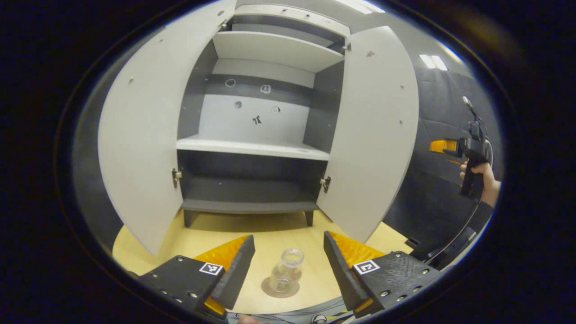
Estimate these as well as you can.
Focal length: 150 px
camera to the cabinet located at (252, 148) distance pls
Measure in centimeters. 39.7 cm.
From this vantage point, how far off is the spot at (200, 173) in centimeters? 59.2 cm.
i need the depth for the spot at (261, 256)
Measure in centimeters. 37.1 cm.
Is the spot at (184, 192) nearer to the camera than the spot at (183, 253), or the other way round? The spot at (183, 253).
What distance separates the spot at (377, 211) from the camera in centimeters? 28.3 cm.
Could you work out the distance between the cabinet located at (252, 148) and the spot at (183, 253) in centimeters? 44.6 cm.
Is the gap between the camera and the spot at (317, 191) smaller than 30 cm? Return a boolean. False
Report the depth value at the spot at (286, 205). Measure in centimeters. 48.5 cm.
